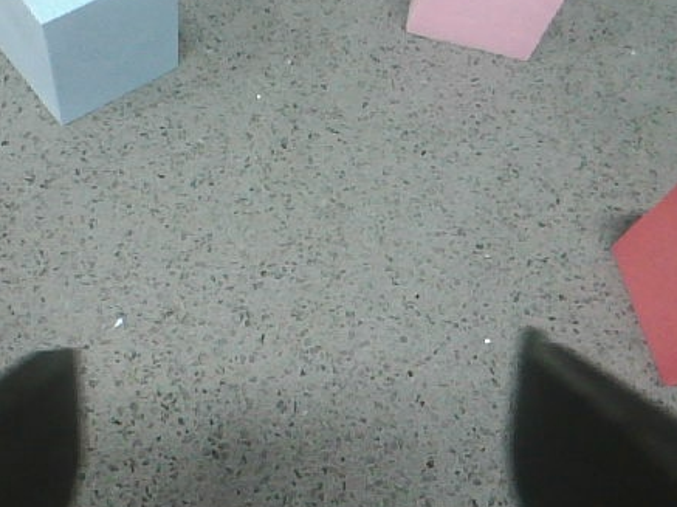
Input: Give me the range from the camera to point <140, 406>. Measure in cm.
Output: 26.7 centimetres
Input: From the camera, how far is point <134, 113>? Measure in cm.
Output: 32.4 centimetres
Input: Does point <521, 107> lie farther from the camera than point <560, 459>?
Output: Yes
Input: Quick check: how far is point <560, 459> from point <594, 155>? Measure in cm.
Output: 28.2 centimetres
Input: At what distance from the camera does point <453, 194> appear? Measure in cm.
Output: 33.4 centimetres
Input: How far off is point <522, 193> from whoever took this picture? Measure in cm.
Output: 34.1 centimetres
